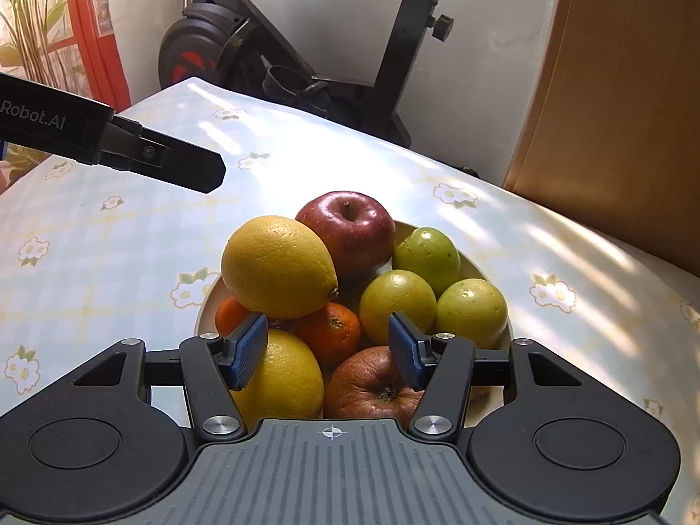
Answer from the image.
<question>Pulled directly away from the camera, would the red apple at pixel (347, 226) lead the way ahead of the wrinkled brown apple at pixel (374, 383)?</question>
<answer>Yes</answer>
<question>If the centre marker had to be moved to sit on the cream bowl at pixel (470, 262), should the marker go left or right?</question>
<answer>Right</answer>
